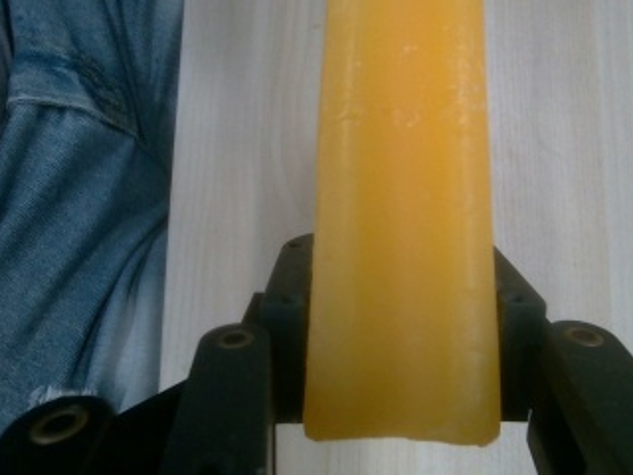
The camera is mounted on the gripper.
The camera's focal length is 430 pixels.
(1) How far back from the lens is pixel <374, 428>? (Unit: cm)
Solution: Looks like 6.9 centimetres.
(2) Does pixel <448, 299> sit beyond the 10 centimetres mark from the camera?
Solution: No
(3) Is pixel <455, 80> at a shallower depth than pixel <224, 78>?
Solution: Yes
